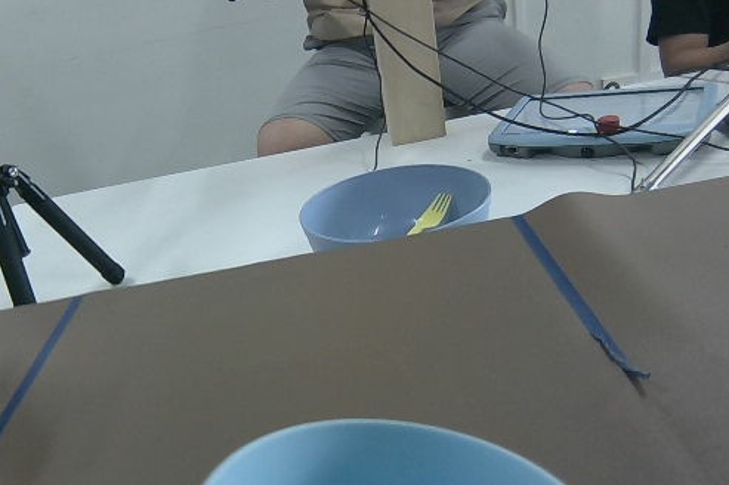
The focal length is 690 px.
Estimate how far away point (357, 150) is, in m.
1.185
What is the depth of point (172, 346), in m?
0.517
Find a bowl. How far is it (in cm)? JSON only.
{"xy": [376, 206], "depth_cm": 77.4}
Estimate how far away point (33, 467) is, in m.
0.421
